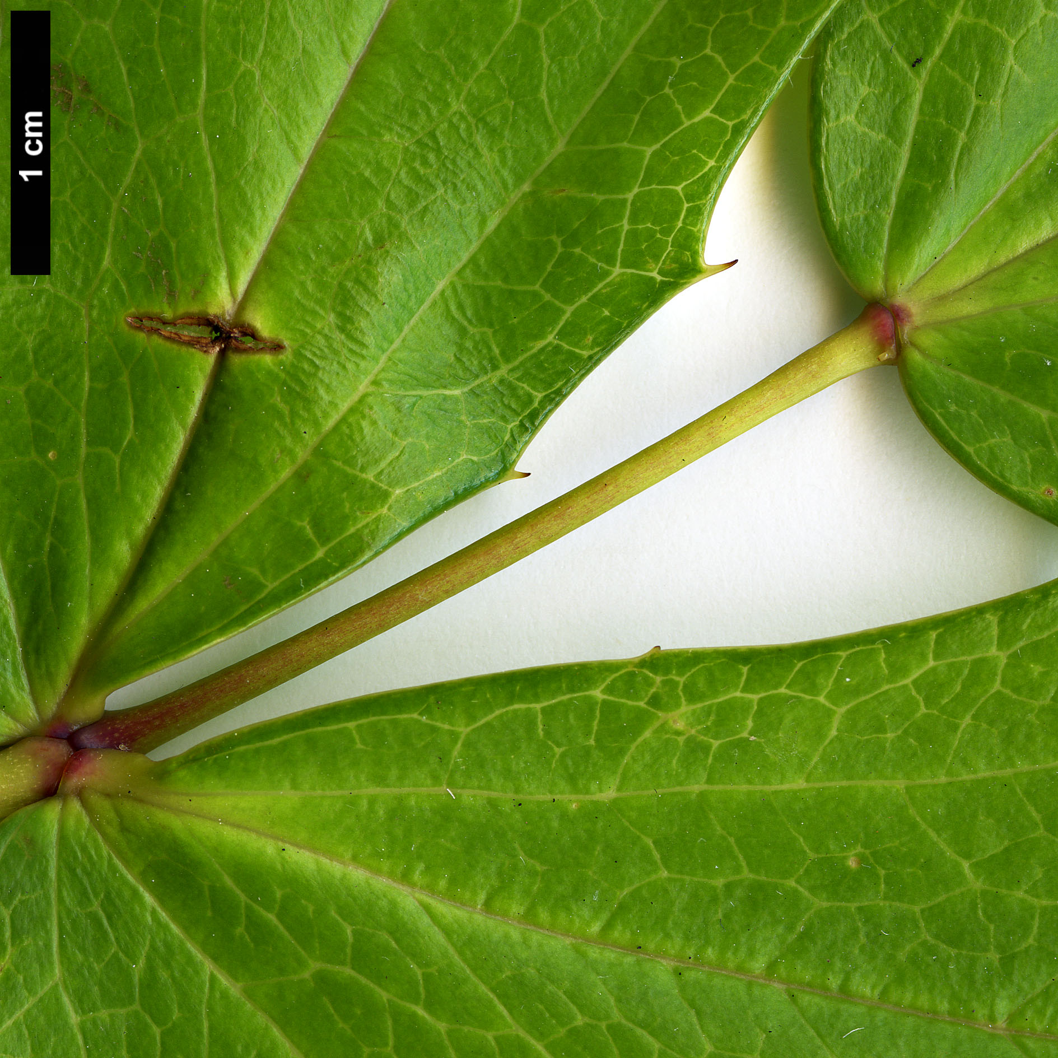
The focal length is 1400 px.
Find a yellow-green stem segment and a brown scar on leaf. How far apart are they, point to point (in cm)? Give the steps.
Yellow-green stem segment: pixel (500, 546), depth ≈ 5.4 cm
Brown scar on leaf: pixel (205, 333), depth ≈ 5.2 cm
Difference in the image plane ≈ 1.4 cm
Depth difference = 5.4 - 5.2 = 0.2 cm
Straight-line distance = sqrt(difference in the image plane^2 + depth difference^2) = sqrt(1.4^2 + 0.2^2) = 1.4 cm
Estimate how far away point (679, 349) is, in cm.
6.2
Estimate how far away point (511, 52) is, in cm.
5.1
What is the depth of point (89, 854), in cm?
5.3
